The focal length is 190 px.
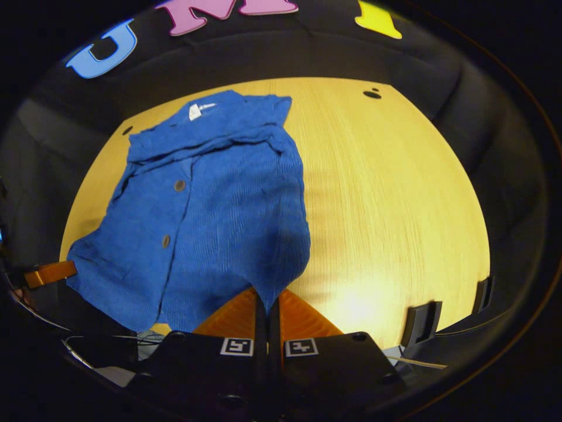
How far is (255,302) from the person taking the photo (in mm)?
116

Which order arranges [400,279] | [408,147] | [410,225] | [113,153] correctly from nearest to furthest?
[400,279]
[410,225]
[408,147]
[113,153]

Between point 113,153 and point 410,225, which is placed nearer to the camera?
point 410,225

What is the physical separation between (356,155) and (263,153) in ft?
0.529

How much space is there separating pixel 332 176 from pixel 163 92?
710mm

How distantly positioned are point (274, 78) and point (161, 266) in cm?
67.7

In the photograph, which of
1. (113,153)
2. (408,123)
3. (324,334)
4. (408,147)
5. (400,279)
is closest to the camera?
(324,334)

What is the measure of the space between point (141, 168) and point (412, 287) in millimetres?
546

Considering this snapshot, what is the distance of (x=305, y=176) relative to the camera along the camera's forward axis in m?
0.281

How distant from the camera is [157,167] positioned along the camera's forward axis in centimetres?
32.5

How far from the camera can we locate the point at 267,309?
107mm

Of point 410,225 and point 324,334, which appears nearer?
point 324,334

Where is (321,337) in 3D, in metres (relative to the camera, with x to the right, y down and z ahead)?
(0.021, 0.066, 0.068)

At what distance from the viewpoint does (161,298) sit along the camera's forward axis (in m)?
0.189

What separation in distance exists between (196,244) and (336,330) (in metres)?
0.215

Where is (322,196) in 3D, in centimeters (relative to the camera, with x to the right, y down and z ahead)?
(6.0, -2.4, 26.2)

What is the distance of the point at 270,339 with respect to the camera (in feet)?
0.238

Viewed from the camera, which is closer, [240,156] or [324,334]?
[324,334]

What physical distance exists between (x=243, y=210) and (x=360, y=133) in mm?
281

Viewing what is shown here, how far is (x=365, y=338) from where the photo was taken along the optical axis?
0.063 m

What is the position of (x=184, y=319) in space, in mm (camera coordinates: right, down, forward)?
(-116, 154, 173)

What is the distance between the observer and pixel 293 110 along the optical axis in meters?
0.376

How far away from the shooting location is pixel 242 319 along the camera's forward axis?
91 mm
